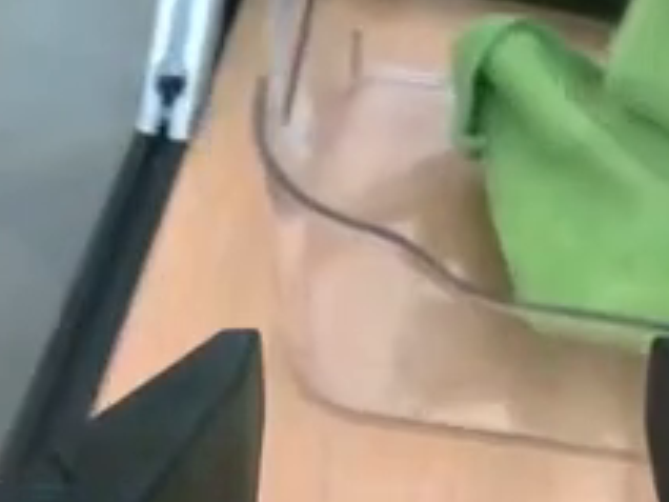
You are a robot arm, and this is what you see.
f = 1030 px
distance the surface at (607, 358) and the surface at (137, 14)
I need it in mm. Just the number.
1350
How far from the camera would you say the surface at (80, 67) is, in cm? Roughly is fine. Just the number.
148
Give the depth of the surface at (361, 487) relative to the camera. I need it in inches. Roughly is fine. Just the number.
12
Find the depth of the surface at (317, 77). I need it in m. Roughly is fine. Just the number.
0.39
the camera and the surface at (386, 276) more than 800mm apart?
No.
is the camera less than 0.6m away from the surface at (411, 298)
Yes.
